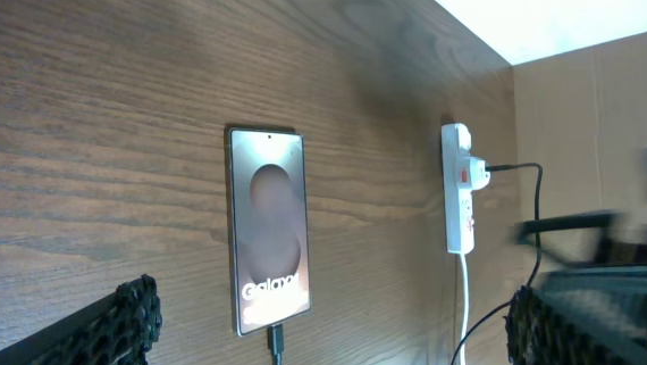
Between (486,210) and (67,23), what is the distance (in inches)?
27.66

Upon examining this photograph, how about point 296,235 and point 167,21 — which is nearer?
point 167,21

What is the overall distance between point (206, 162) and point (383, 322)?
0.29 meters

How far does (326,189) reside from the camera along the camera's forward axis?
0.38 meters

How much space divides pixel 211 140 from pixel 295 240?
113 mm

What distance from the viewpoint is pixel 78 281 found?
0.718 ft

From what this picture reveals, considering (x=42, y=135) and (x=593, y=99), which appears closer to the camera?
(x=42, y=135)

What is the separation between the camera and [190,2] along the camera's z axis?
276 mm

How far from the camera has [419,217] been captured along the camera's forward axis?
516 mm

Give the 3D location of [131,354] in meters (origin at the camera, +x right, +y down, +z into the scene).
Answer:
(-0.046, 0.041, 0.090)

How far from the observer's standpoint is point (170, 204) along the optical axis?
26.0 cm

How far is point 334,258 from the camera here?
38.3 cm

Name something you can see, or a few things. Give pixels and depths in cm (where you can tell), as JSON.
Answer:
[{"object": "white cord", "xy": [465, 312]}, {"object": "socket", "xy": [458, 188], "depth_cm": 55.6}]

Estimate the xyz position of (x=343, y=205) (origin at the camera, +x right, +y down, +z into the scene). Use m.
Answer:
(0.022, 0.024, 0.397)

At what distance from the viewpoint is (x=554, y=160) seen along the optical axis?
851 mm

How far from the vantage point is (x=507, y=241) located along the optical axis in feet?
2.67

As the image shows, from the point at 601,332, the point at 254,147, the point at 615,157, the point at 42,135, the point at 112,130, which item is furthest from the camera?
the point at 615,157

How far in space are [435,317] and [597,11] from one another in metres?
0.63
